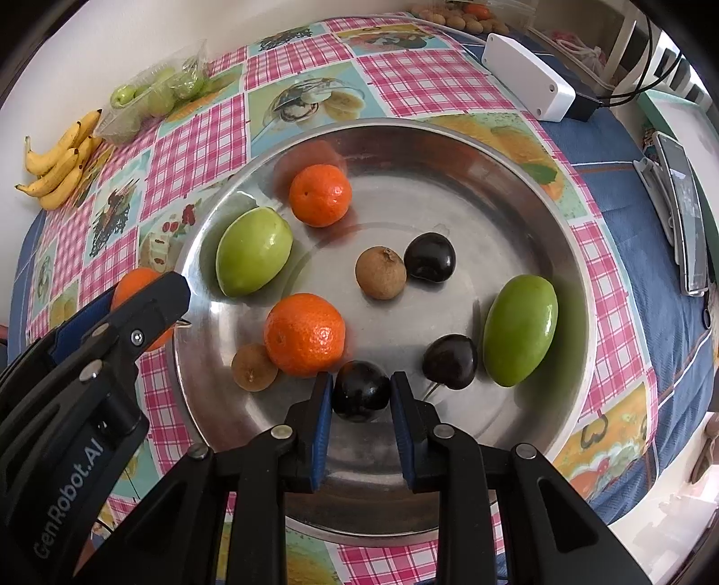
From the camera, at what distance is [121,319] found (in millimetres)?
64

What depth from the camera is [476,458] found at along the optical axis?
0.061 metres

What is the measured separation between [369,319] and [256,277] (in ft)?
0.213

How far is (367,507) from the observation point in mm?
113

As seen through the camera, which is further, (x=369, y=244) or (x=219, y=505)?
(x=369, y=244)

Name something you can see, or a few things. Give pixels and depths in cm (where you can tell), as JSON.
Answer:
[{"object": "dark plum", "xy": [361, 390], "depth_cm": 10.6}, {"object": "phone", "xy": [683, 212]}]

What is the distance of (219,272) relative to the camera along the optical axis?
0.455 feet

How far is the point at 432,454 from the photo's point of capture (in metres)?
0.069

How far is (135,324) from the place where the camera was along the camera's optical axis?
6.7cm

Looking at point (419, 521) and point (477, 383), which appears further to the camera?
point (477, 383)

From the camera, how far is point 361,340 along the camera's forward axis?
148mm

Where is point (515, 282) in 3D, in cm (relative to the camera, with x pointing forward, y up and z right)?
(11.9, 1.3, 7.7)

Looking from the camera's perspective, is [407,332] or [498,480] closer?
[498,480]

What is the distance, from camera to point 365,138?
0.147m

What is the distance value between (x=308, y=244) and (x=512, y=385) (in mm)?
139

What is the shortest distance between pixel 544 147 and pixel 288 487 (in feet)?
0.891

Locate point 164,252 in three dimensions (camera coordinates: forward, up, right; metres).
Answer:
(0.178, 0.045, -0.154)

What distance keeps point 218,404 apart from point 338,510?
3.35 inches
